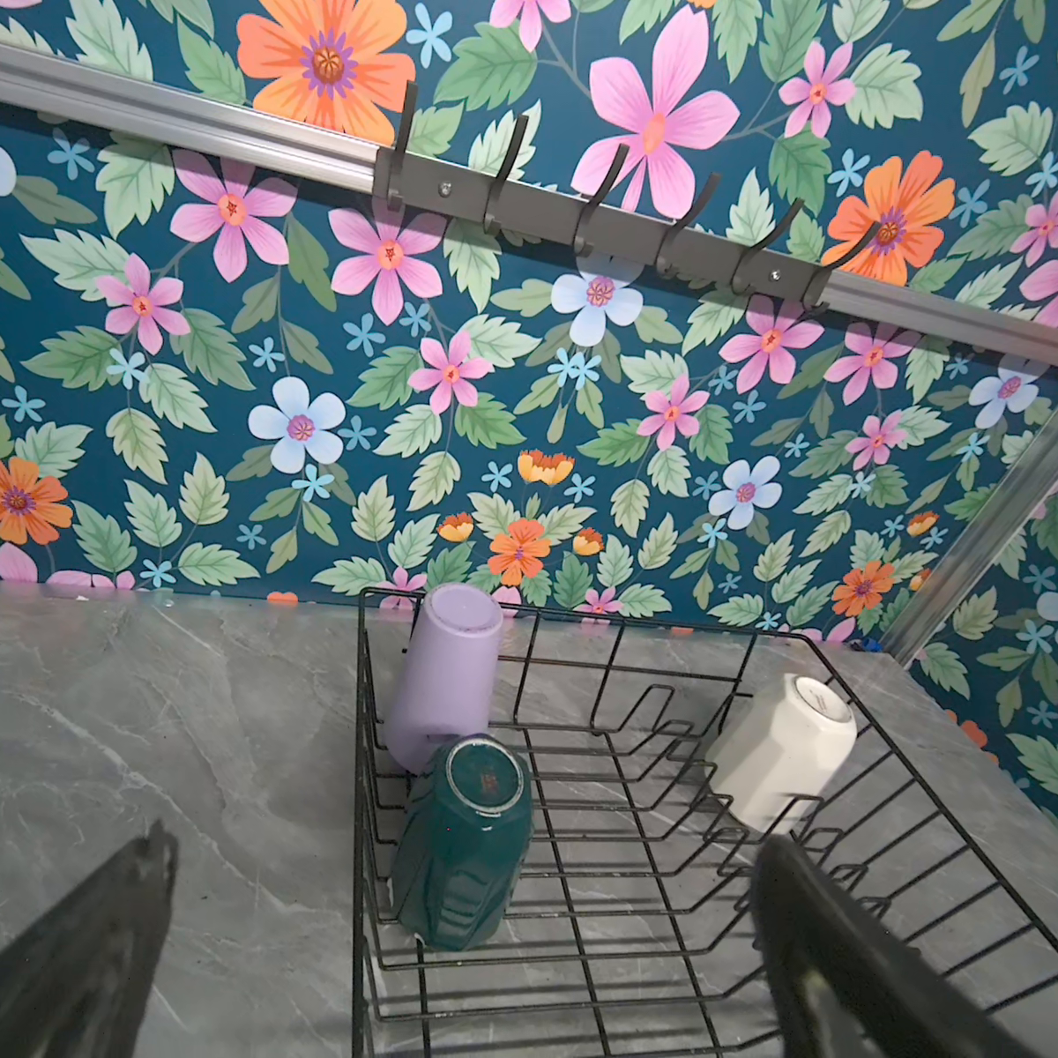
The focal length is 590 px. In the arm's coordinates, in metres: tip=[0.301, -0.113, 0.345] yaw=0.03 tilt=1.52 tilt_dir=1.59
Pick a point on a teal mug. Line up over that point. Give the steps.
Teal mug: at (463, 846)
Spot straight below the gripper: below the picture
Error right in the picture ≈ 0.054 m
Error up in the picture ≈ 0.148 m
Picture right, in the arm's axes = (cos(yaw), sin(yaw)) = (cos(0.03), sin(0.03)) = (1.000, 0.030)
Picture up, in the arm's axes = (-sin(yaw), cos(yaw)) = (-0.030, 1.000)
Move = error right * picture right + error up * picture up = 0.054 * (1.000, 0.030) + 0.148 * (-0.030, 1.000) = (0.050, 0.150) m
New position = tip + move = (0.301, -0.113) + (0.050, 0.150) = (0.351, 0.037) m
Length of the move = sqrt(0.050^2 + 0.150^2) = 0.158 m
Lined up to begin with (within 0.02 m)? 0.158 >= 0.02, so no
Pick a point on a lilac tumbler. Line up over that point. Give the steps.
Lilac tumbler: at (439, 711)
Spot straight below the gripper: below the picture
Error right in the picture ≈ 0.044 m
Error up in the picture ≈ 0.265 m
Picture right, in the arm's axes = (cos(yaw), sin(yaw)) = (cos(0.03), sin(0.03)) = (1.000, 0.030)
Picture up, in the arm's axes = (-sin(yaw), cos(yaw)) = (-0.030, 1.000)
Move = error right * picture right + error up * picture up = 0.044 * (1.000, 0.030) + 0.265 * (-0.030, 1.000) = (0.036, 0.266) m
New position = tip + move = (0.301, -0.113) + (0.036, 0.266) = (0.337, 0.153) m
Length of the move = sqrt(0.036^2 + 0.266^2) = 0.268 m
Lined up to begin with (within 0.02 m)? 0.268 >= 0.02, so no
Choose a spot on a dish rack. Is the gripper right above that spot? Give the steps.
Dish rack: at (615, 964)
Spot straight below the gripper: below the picture
Error right in the picture ≈ 0.195 m
Error up in the picture ≈ 0.161 m
Picture right, in the arm's axes = (cos(yaw), sin(yaw)) = (cos(0.03), sin(0.03)) = (1.000, 0.030)
Picture up, in the arm's axes = (-sin(yaw), cos(yaw)) = (-0.030, 1.000)
Move = error right * picture right + error up * picture up = 0.195 * (1.000, 0.030) + 0.161 * (-0.030, 1.000) = (0.190, 0.167) m
New position = tip + move = (0.301, -0.113) + (0.190, 0.167) = (0.491, 0.054) m
Length of the move = sqrt(0.190^2 + 0.167^2) = 0.253 m
Lined up (within 0.02 m)? 0.253 >= 0.02, so no
